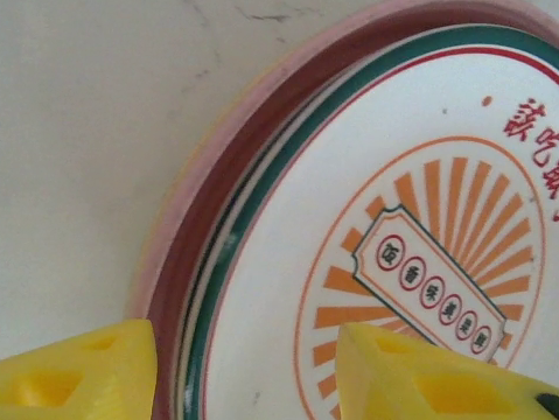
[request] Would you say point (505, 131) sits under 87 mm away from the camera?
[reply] Nope.
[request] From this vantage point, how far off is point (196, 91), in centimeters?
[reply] 13.1 cm.
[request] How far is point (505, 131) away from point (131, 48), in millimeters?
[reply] 118 mm.
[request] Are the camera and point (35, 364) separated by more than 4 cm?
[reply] Yep.
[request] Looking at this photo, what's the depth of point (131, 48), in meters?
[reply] 0.120 m.
